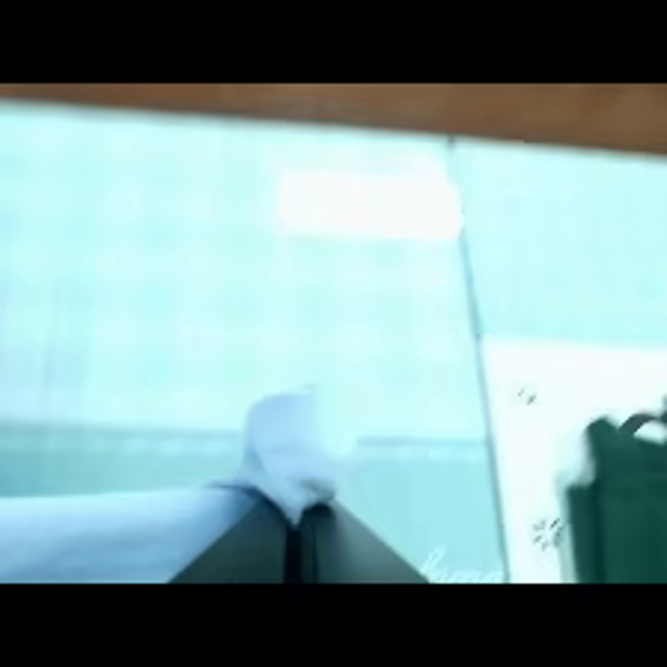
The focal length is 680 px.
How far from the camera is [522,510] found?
2.140 feet

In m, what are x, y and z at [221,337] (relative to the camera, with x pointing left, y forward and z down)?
(0.066, 0.665, -0.032)

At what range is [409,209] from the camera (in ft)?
2.470

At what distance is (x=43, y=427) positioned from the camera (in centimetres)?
61.7

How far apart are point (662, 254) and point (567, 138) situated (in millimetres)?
177

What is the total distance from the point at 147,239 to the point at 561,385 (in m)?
0.450

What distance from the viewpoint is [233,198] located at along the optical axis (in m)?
0.728

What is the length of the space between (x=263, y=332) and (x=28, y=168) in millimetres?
301

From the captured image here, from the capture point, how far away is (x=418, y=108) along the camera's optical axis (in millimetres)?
799

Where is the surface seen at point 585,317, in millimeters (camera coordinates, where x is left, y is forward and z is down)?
(-319, 737, -58)

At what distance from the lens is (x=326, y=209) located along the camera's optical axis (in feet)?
2.419

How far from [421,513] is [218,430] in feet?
0.668

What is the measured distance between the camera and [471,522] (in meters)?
0.638

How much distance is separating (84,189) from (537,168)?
51.4 centimetres

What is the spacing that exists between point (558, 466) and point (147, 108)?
57.5 cm

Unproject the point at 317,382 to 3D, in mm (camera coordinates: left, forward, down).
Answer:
(-27, 663, 12)

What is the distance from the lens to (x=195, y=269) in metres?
0.688

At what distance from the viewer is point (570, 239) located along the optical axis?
2.529ft
